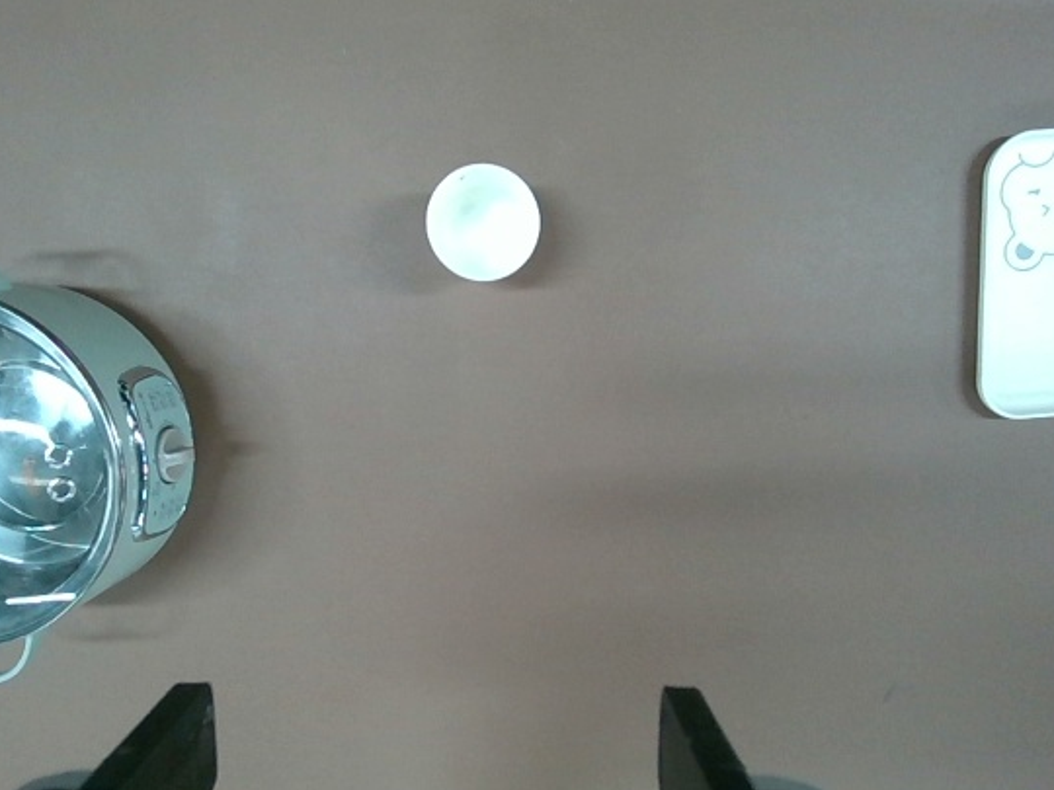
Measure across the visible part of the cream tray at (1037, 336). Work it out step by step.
Real size: about 22.3 cm
Edge pixels: (1038, 129), (1038, 418)
Apparent size = 418 - 129 = 289 px
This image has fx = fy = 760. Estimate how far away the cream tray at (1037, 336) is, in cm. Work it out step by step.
Depth = focal length * real size / apparent size = 760 * 22.3 / 289 = 58.6 cm
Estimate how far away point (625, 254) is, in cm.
59.5
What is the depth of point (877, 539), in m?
0.631
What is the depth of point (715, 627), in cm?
64.4
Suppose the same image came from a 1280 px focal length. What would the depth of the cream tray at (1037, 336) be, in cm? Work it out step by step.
Depth = focal length * real size / apparent size = 1280 * 22.3 / 289 = 98.8 cm
